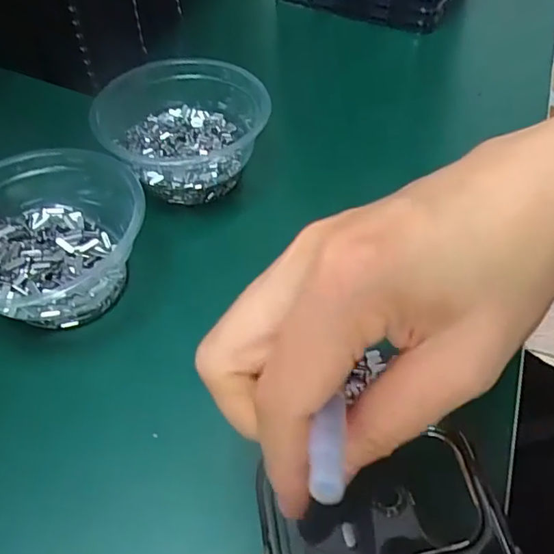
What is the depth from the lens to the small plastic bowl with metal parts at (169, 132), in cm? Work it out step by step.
Opposite edges: (89, 112), (271, 112)
Physical span across the view ≈ 12.3 cm
Span in pixels = 271 - 89 = 182 px
Focal length ≈ 540 px
Depth = focal length × physical span / span in pixels = 540 × 12.3 / 182 = 36.5 cm
